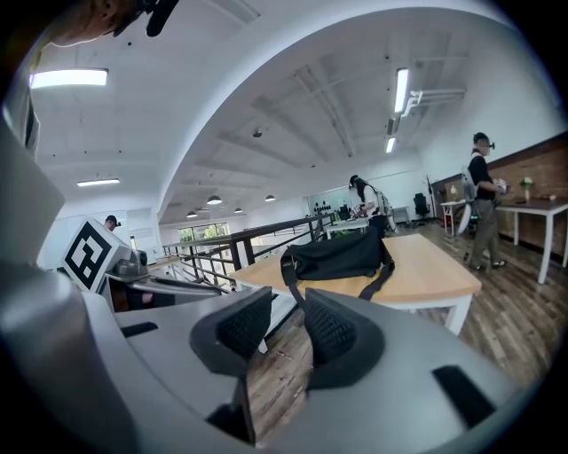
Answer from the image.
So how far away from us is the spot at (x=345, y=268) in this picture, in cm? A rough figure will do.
Roughly 51 cm from the viewpoint.
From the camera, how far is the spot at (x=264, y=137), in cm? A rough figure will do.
It's roughly 365 cm from the lens.
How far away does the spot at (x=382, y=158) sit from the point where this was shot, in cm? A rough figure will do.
The camera is 463 cm from the spot at (x=382, y=158).
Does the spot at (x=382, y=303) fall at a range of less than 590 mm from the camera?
yes
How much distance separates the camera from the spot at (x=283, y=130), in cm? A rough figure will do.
Somewhere near 346 cm.
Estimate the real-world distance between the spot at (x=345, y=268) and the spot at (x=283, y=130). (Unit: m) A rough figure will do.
Around 4.13 m, point to point.
